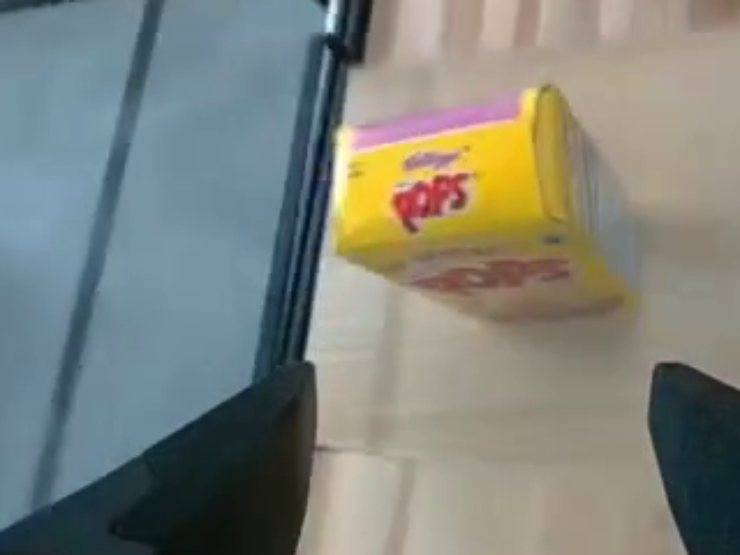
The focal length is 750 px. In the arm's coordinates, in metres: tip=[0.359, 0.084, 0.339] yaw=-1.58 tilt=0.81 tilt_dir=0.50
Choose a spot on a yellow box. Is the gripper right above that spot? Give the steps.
Yellow box: pixel (479, 202)
Where the gripper would land: (704, 481)
Gap right in the picture: about -0.035 m
Gap up in the picture: about 0.071 m
Picture right, in the arm's axes = (cos(yaw), sin(yaw)) = (cos(-1.58), sin(-1.58)) = (-0.009, -1.000)
Picture up, in the arm's axes = (-sin(yaw), cos(yaw)) = (1.000, -0.009)
Move = gap right * picture right + gap up * picture up = -0.035 * (-0.009, -1.000) + 0.071 * (1.000, -0.009) = (0.071, 0.034) m
New position = tip + move = (0.359, 0.084) + (0.071, 0.034) = (0.430, 0.118) m
Distance to move = sqrt(0.071^2 + 0.034^2) = 0.079 m
Lined up (within 0.02 m)? 0.079 >= 0.02, so no
